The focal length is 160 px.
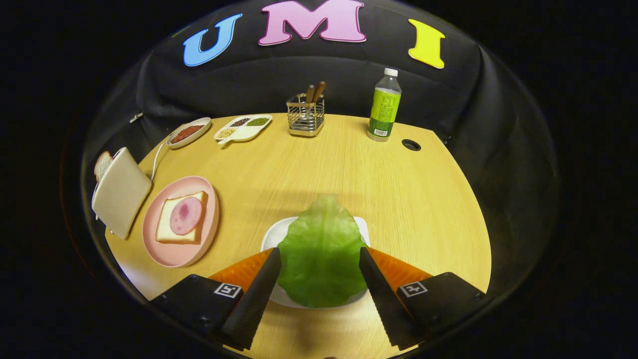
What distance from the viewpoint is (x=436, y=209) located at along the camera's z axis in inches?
9.38

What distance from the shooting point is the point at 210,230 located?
0.186 metres

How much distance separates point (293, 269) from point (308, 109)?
36.2cm

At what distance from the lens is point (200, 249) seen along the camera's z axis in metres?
0.161

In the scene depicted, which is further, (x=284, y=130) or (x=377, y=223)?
(x=284, y=130)

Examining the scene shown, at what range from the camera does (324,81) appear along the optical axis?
1.518ft

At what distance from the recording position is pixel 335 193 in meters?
0.271

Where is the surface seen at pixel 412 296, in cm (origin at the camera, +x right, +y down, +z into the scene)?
(4.5, 6.5, 5.5)

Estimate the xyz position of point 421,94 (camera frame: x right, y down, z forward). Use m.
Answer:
(0.389, -0.414, 0.460)

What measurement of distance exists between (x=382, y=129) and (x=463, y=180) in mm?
252

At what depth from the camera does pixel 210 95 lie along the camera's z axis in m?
0.484

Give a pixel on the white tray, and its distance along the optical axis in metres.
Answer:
(271, 237), 0.206 metres

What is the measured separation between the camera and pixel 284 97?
1.722ft

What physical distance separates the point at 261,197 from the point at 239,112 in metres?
0.564

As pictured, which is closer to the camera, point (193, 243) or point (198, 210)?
point (193, 243)

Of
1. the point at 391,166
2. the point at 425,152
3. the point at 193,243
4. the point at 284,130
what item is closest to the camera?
the point at 193,243

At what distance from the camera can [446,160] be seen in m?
0.339

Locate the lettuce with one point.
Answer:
(321,254)

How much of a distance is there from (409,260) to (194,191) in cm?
40.0
